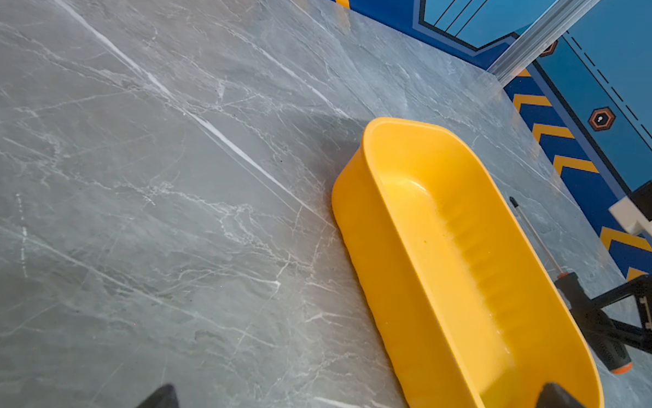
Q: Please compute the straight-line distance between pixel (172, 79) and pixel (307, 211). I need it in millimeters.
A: They're about 133 millimeters apart.
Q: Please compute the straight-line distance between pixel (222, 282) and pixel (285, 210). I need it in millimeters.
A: They're about 71 millimeters apart.
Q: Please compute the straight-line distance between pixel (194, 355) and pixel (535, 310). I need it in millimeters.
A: They're about 274 millimeters apart.
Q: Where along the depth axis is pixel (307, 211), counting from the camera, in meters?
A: 0.285 meters or so.
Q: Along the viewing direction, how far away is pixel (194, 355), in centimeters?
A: Close to 19.7 centimeters.
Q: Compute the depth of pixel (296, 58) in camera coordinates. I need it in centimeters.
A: It's about 38.2 centimeters away.
